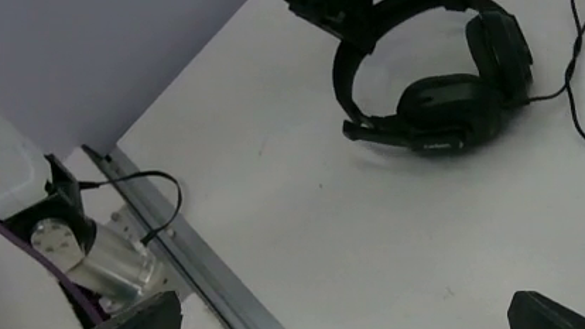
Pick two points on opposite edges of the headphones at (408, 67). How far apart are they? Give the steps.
Real size ≈ 17.8 cm
Edges: (334, 67), (530, 67)
Apparent size = 530 − 334 = 196 px
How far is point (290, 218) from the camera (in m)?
0.563
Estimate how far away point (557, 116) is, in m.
0.473
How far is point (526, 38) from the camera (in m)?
0.531
